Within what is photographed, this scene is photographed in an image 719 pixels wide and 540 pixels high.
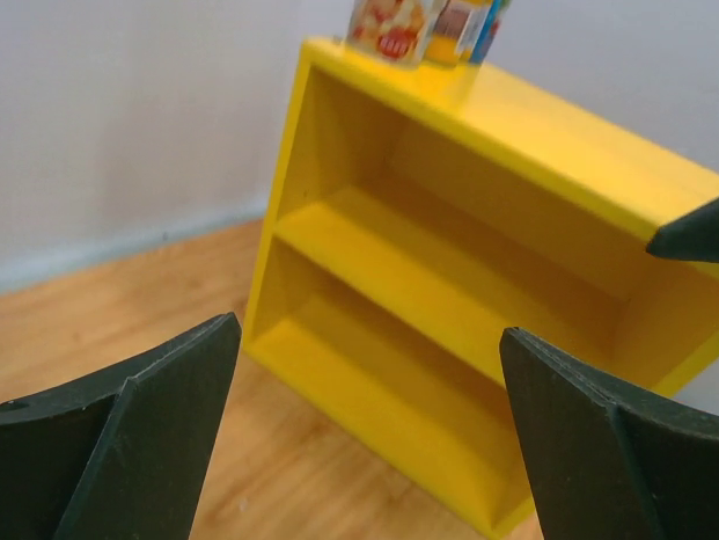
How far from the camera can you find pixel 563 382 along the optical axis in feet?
0.330

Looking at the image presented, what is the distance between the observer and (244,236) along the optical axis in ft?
2.299

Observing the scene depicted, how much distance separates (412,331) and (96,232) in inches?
17.11

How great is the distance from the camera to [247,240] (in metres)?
0.695

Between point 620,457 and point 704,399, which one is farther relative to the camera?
point 704,399

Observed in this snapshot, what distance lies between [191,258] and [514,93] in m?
0.457

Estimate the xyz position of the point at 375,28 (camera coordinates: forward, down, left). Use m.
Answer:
(0.338, -0.181, -0.012)

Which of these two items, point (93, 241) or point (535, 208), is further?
point (93, 241)

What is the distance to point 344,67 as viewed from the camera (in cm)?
32.5

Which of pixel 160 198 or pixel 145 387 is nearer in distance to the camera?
pixel 145 387

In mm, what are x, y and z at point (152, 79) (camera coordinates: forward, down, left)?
(522, -218, 237)

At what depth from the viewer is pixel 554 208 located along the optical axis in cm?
49.8

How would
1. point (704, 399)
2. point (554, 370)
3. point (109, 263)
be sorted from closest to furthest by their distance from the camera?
point (554, 370) → point (109, 263) → point (704, 399)

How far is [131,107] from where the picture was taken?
523 millimetres

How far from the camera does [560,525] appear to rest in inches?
3.91

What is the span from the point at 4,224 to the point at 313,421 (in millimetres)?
398

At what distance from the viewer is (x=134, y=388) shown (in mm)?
87

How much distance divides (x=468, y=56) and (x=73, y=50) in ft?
1.276

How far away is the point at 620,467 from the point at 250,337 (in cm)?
47.8

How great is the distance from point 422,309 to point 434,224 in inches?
5.99

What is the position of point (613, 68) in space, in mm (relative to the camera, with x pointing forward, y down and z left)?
(619, -281, -354)

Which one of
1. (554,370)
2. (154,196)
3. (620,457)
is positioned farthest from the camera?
(154,196)

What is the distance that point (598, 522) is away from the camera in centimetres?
8.4
